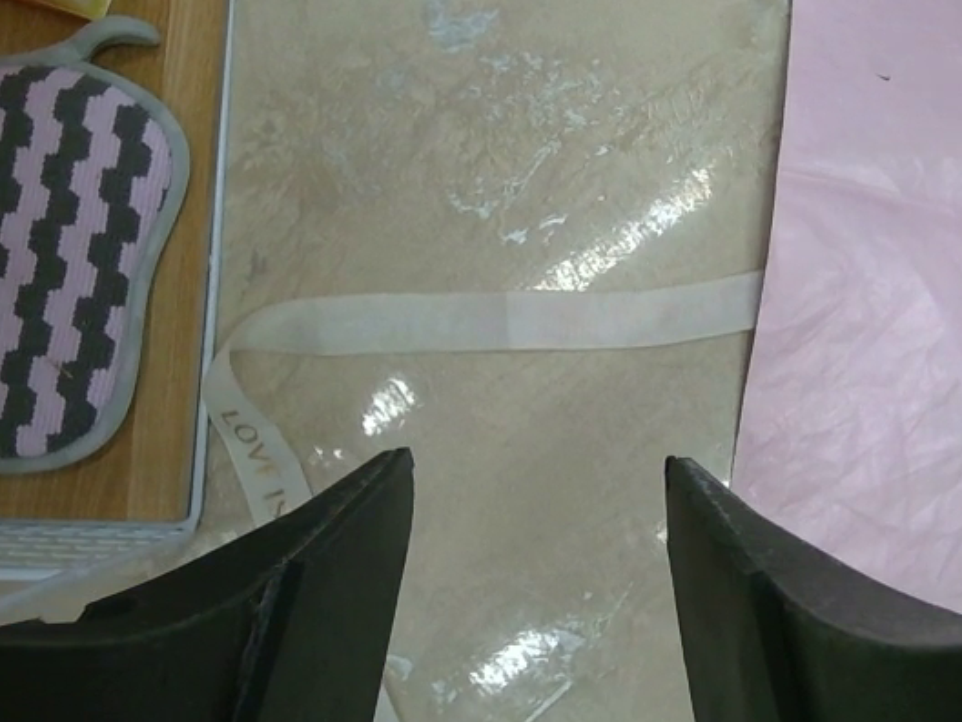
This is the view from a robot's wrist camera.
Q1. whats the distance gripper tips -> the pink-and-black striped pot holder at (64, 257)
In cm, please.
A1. I'd put it at 21.7 cm.

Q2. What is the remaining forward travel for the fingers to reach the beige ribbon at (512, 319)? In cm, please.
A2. It's 13.3 cm.

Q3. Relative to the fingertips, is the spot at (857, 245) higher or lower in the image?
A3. In the image, the spot at (857, 245) appears higher than the fingertips.

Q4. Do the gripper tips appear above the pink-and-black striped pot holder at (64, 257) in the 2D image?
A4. No.

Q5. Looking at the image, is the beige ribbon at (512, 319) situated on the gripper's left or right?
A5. I'd say left.

